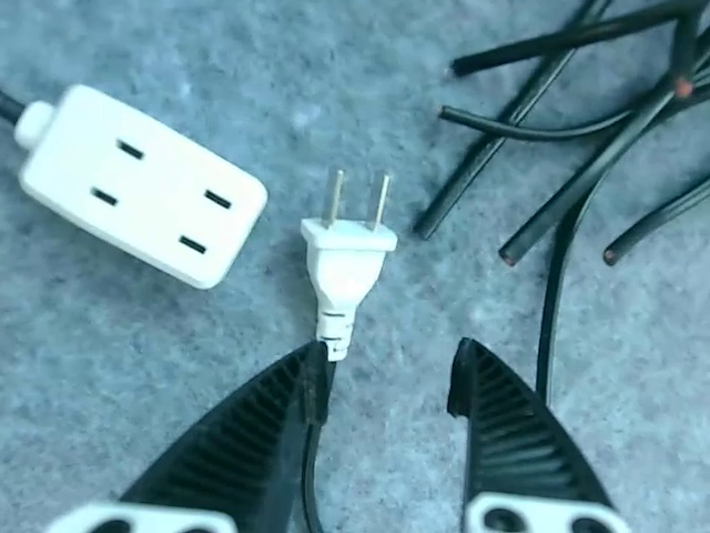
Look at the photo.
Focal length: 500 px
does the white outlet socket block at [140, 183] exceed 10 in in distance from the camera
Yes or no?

No

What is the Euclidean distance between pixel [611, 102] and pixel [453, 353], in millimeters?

83 mm

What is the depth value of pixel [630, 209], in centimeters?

14.4 cm

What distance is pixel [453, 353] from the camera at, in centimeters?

14.7 cm

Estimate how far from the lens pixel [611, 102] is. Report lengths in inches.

5.4 in

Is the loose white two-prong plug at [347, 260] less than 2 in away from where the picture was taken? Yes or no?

No

